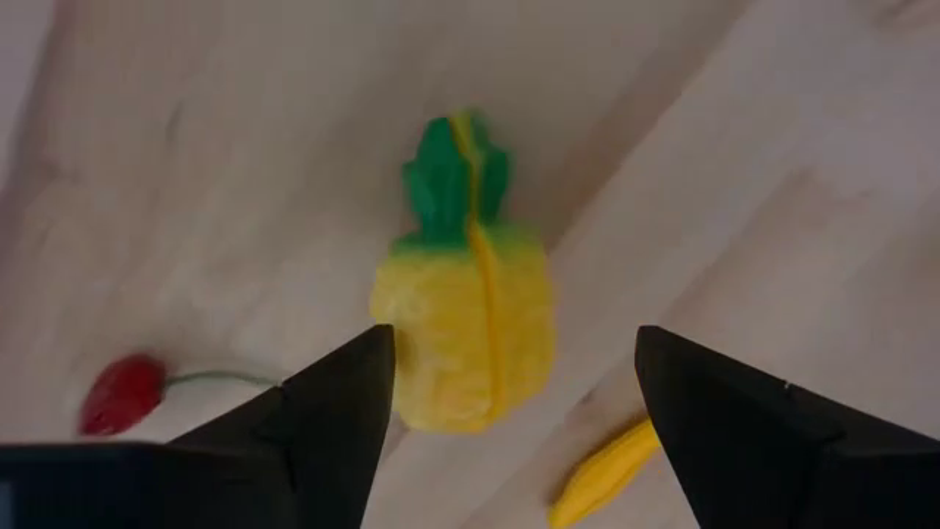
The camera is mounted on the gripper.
Prompt: In this wrist-cam shot, is the small red cherry on the left or the right side of the fingers?
Response: left

Prompt: In this wrist-cam shot, is the green crown on the left or the right side of the fingers?
Response: left

Prompt: How far is the small red cherry from the tool's pointing line, up or down, in the wrist camera image?
Response: down by 31 millimeters

Prompt: Tell me how much farther the gripper must advance to line up with the green crown.
Response: ~17 millimeters

Prompt: From this vantage point, how far off is the small red cherry?
Response: ~144 millimeters

